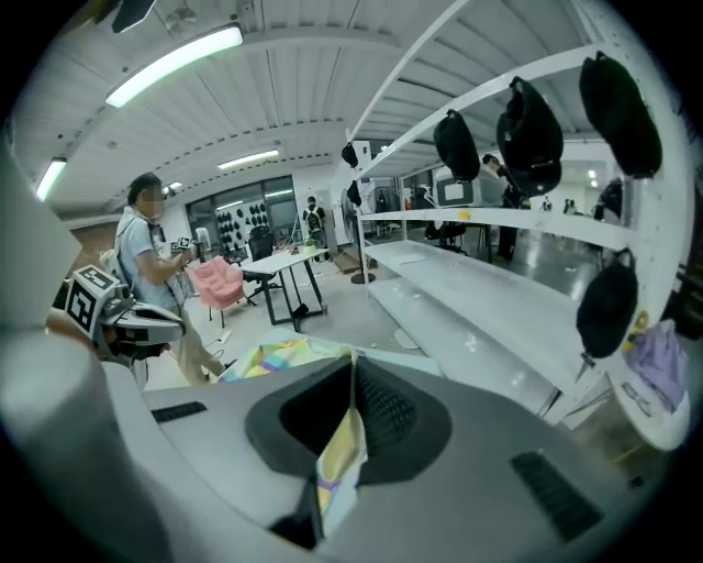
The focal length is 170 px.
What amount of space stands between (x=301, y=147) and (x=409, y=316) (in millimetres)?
4204

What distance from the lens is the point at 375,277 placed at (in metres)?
2.701

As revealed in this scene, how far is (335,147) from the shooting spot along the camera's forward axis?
11.826 feet

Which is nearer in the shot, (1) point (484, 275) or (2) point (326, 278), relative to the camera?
(1) point (484, 275)

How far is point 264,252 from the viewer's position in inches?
91.47

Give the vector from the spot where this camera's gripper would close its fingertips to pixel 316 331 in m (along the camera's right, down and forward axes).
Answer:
(-0.364, 0.498, 1.516)

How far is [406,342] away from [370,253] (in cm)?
91.4

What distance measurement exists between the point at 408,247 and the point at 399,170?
78.1 cm

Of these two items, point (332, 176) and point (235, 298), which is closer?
point (235, 298)

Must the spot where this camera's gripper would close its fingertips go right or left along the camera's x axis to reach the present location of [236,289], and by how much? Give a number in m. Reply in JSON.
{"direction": "left", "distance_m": 1.607}

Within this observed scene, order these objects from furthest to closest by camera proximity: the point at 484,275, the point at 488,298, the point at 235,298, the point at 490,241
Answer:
1. the point at 235,298
2. the point at 490,241
3. the point at 484,275
4. the point at 488,298

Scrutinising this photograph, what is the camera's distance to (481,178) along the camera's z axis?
590mm

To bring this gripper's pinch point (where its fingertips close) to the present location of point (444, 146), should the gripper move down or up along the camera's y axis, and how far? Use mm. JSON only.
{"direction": "up", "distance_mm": 493}

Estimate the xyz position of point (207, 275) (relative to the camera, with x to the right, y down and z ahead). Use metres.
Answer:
(-2.154, -0.028, 1.980)

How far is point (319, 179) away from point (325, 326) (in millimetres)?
4177

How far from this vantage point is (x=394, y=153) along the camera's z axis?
886 mm

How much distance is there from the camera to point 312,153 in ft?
12.129

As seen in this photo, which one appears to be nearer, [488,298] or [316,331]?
[488,298]

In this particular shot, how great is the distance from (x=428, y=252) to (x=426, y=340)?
2.506 ft

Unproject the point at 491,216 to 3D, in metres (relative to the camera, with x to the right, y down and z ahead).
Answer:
(0.451, -0.200, 0.431)

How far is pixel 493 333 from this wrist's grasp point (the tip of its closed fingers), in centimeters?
70.1

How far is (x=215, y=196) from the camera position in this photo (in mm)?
3686

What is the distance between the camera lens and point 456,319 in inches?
47.22

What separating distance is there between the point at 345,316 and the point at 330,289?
31.50 inches

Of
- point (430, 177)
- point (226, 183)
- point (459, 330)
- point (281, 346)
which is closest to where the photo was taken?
point (281, 346)

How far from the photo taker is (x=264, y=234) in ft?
7.451

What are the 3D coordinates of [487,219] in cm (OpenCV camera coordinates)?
(44.7, -19.4, 45.0)
